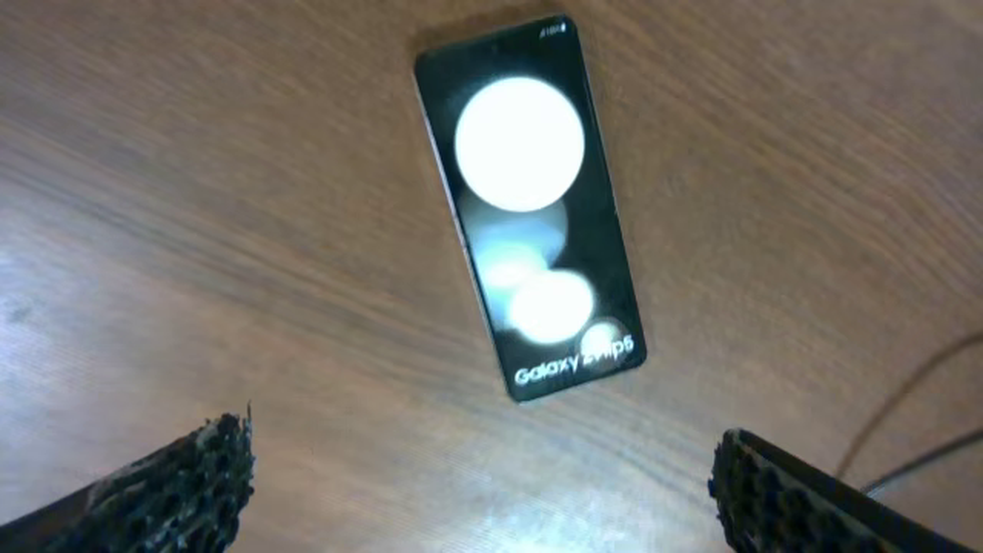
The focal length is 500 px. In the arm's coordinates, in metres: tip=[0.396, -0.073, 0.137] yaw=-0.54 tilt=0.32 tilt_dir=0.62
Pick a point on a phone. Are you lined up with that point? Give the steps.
Phone: pixel (503, 85)
Going straight down, the gripper lands at: (450, 293)
Error right in the image ≈ 0.024 m
Error up in the image ≈ 0.098 m
Image right, in the arm's axes = (cos(yaw), sin(yaw)) = (cos(-0.54), sin(-0.54)) = (0.858, -0.514)
Image up, in the arm's axes = (-sin(yaw), cos(yaw)) = (0.514, 0.858)
Move = error right × image right + error up × image up = 0.024 × (0.858, -0.514) + 0.098 × (0.514, 0.858) = (0.071, 0.072) m
New position = tip + move = (0.396, -0.073) + (0.071, 0.072) = (0.467, -0.001) m
Distance to move = √(0.071² + 0.072²) = 0.101 m
Lined up (within 0.02 m)? 0.101 ≥ 0.02, so no
